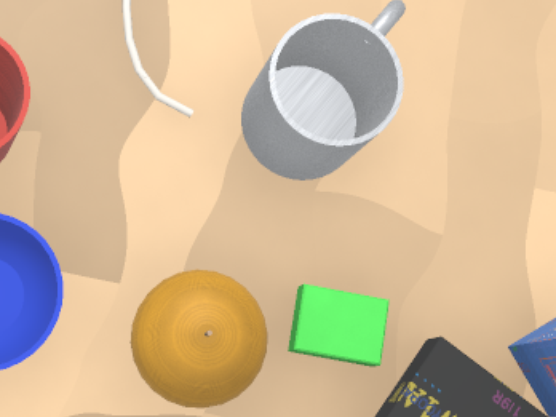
Q: Give an estimate of the distance between the point at (42, 250) and the point at (0, 93).
A. 8.8 centimeters
B. 4.7 centimeters
A: A
Q: Report the depth value at the point at (136, 353).
A. 46.2 centimeters
B. 67.6 centimeters
A: B
Q: How far apart are the point at (11, 224) and the point at (136, 353) in real space, point to point?
A. 21.2 centimeters
B. 9.7 centimeters
C. 46.5 centimeters
D. 102.0 centimeters
A: B
Q: What distance is there between the point at (333, 245) and the point at (281, 59)?
A. 20.0 centimeters
B. 11.0 centimeters
A: B
Q: How far off is the point at (502, 157) from whoever took this picture?
A. 47.6 centimeters
B. 77.5 centimeters
C. 29.3 centimeters
D. 126.2 centimeters
A: B
Q: Could you estimate how far the point at (333, 245) is from the camera?
A. 136.8 centimeters
B. 40.9 centimeters
C. 74.8 centimeters
A: C
